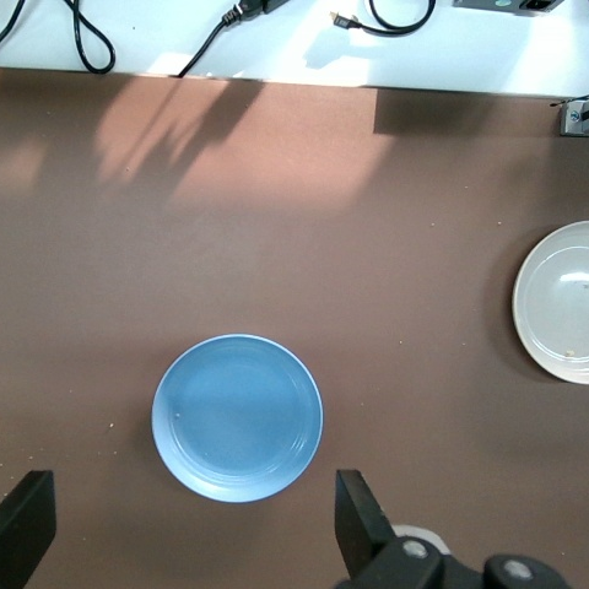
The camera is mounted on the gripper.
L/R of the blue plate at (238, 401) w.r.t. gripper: right
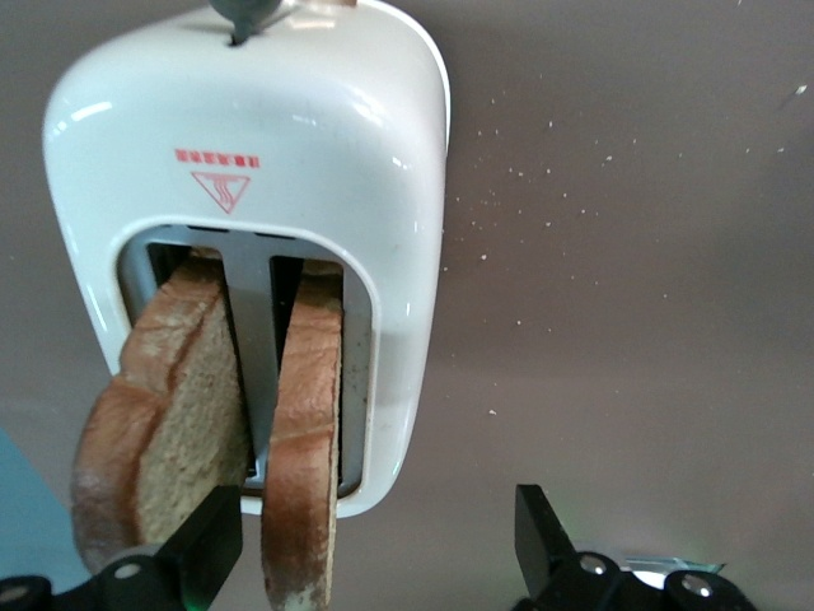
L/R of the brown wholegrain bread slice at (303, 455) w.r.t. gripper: left
